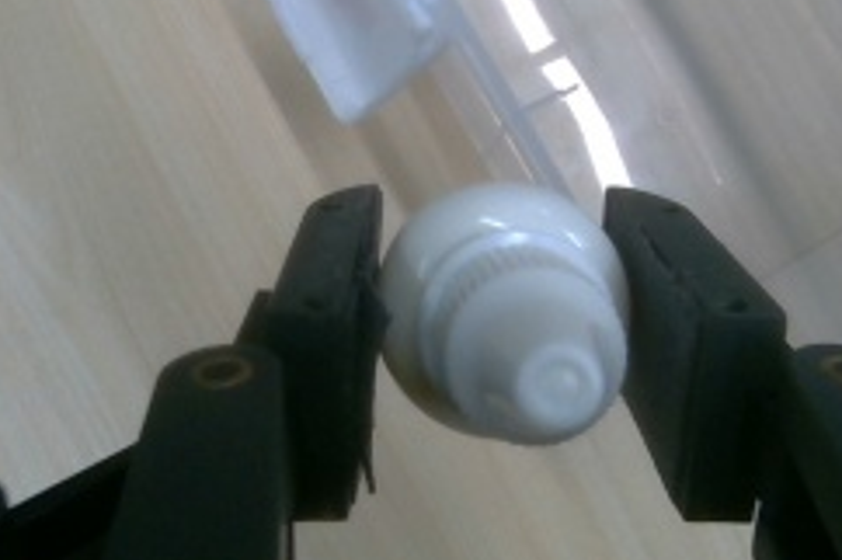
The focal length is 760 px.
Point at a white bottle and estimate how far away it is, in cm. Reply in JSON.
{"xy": [499, 273], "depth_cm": 7.9}
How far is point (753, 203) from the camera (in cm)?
28.9
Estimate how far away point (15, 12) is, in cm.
28.3
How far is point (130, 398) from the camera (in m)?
0.28
